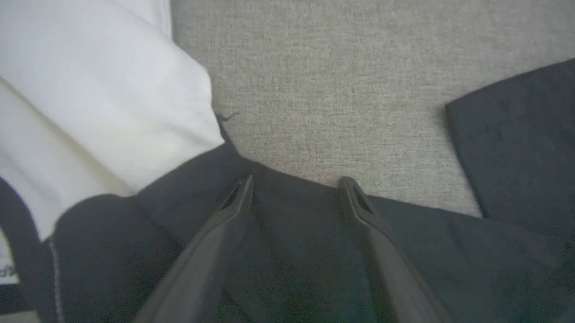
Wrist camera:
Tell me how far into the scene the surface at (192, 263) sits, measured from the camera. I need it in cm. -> approximately 6.4 cm
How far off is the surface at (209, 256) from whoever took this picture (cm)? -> approximately 6.6 cm
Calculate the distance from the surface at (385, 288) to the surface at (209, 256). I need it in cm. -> approximately 5.2 cm
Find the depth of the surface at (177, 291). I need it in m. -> approximately 0.057 m
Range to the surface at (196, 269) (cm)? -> approximately 6.3 cm
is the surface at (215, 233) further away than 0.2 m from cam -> no
